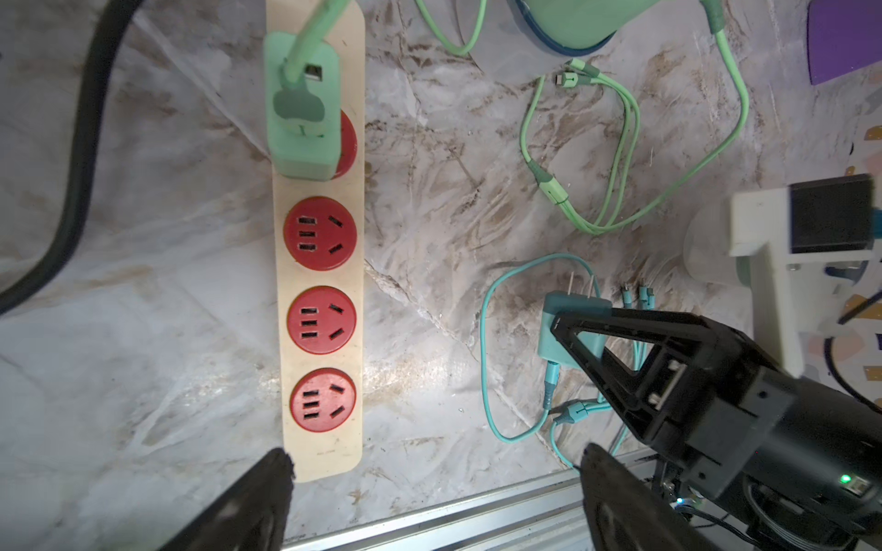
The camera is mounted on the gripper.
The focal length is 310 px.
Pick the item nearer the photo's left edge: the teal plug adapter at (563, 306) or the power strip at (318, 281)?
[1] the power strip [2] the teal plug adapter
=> 1
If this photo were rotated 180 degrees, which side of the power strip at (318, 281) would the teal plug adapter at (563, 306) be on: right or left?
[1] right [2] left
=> 2
